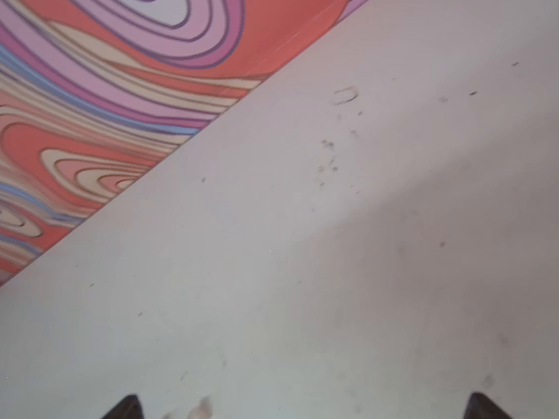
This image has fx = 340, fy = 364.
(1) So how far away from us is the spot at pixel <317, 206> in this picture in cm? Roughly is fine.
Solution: Around 29 centimeters.
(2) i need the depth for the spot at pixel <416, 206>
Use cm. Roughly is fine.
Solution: Around 23 centimeters.
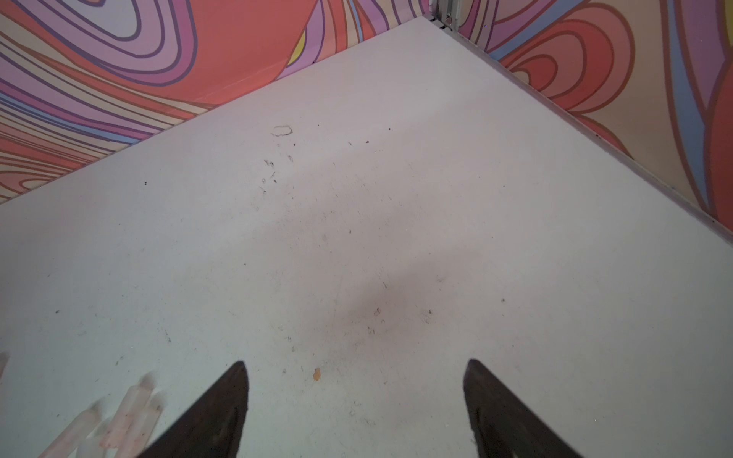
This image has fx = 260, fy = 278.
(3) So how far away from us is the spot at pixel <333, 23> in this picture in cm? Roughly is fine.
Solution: Around 40 centimeters.
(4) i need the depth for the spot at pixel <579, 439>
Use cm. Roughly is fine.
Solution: Around 15 centimeters.
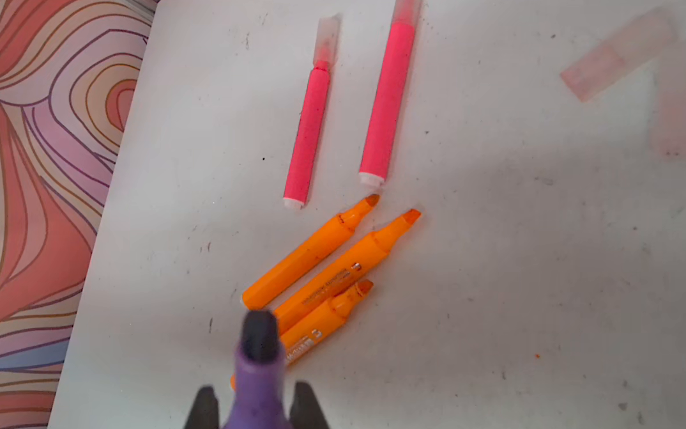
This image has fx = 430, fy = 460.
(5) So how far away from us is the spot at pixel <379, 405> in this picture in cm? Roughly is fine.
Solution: Around 23 centimeters.
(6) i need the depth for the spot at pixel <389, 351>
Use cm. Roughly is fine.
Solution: Around 24 centimeters.
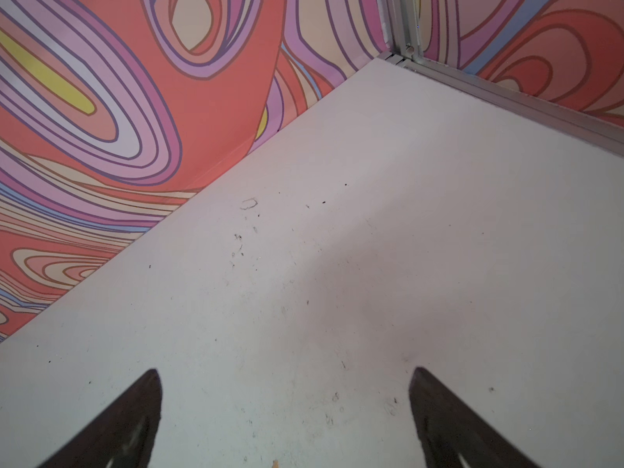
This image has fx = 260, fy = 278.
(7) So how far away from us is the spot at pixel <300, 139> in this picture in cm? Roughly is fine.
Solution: Around 40 centimeters.
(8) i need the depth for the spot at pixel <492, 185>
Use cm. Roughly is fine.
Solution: Around 24 centimeters.
